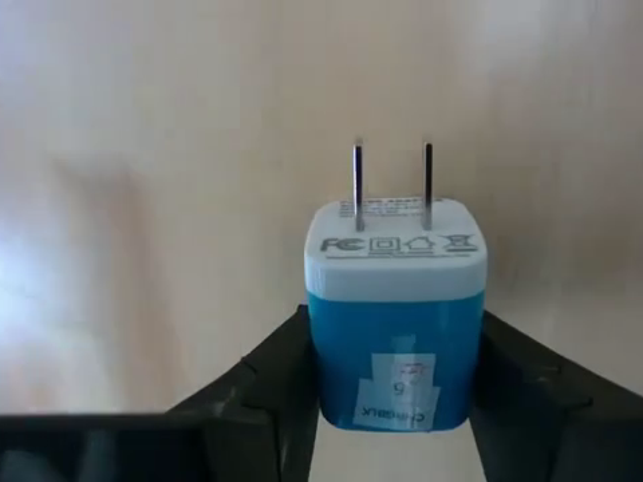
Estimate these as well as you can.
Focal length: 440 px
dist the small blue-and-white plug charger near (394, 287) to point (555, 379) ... 1 in
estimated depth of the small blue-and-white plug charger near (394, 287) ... 3 in
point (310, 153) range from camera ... 4 in
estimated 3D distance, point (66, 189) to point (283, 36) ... 3 in
